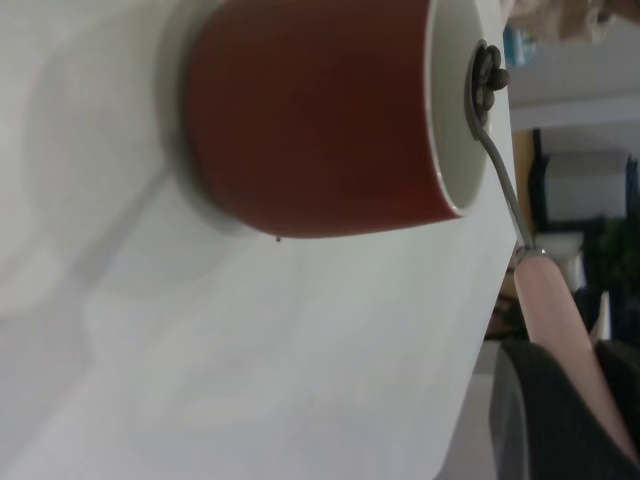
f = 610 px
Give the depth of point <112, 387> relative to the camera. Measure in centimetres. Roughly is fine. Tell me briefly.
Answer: From the lens, point <112, 387> is about 19 cm away.
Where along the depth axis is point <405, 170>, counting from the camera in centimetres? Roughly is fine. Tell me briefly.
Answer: Relative to the camera, point <405, 170> sits at a depth of 18 cm.
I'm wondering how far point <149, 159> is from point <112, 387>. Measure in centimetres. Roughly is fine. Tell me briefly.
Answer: As the crow flies, point <112, 387> to point <149, 159> is 7 cm.
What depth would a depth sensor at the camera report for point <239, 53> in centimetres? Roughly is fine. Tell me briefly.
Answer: Measured from the camera, point <239, 53> is 19 cm away.
